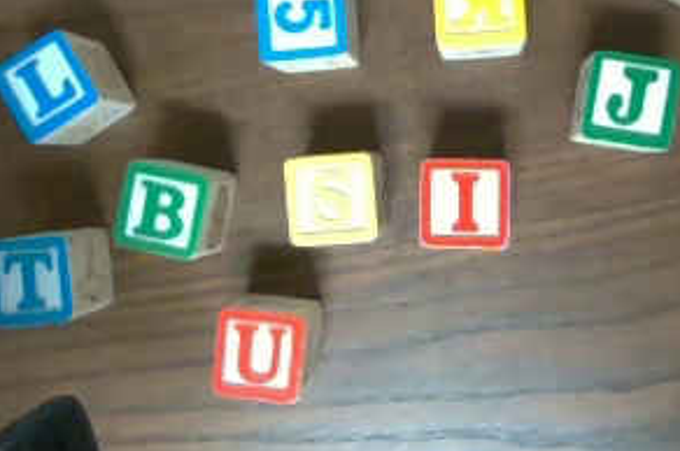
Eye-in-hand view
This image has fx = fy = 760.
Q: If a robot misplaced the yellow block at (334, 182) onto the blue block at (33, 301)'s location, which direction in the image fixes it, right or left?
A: right
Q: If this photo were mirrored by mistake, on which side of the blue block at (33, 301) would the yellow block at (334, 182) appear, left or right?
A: left
